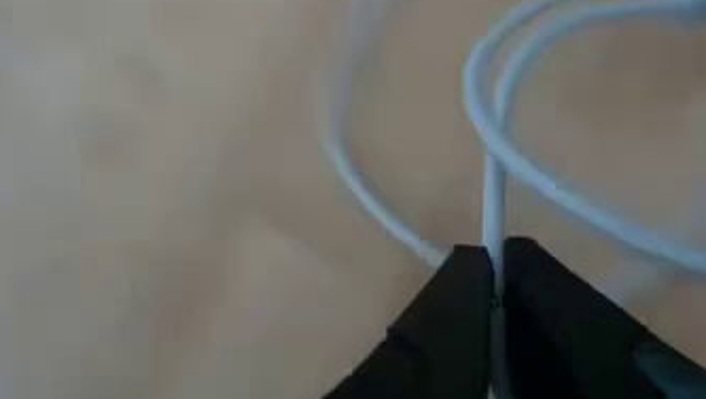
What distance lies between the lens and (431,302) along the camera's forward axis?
0.082m

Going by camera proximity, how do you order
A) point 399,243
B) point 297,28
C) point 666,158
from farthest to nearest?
1. point 297,28
2. point 399,243
3. point 666,158

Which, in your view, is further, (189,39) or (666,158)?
(189,39)

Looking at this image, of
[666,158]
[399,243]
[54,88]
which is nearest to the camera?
[666,158]

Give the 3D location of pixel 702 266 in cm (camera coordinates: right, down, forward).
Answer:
(7.4, 1.4, 14.0)

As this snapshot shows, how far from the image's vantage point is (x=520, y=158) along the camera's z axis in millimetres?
157

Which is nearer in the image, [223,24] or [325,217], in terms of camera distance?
[325,217]

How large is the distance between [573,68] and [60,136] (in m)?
0.153

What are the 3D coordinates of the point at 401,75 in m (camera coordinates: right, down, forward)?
(0.013, -0.032, 0.176)

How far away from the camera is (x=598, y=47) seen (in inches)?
6.20

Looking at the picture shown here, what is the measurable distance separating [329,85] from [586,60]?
6.7 centimetres

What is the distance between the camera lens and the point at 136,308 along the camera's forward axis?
0.194m

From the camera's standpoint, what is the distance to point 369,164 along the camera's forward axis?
17.5 cm

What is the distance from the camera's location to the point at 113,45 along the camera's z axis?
218 mm

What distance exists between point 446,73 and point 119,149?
0.327 feet

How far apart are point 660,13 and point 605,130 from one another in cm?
3.1

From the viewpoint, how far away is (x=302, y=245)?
0.178 m

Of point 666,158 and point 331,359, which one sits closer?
point 666,158

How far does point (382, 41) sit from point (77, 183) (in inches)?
3.96

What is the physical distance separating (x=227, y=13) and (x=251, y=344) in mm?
95

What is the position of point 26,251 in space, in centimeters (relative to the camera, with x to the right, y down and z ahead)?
(-9.5, 1.5, 21.3)

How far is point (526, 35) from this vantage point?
0.542ft

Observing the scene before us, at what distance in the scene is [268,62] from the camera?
194 millimetres
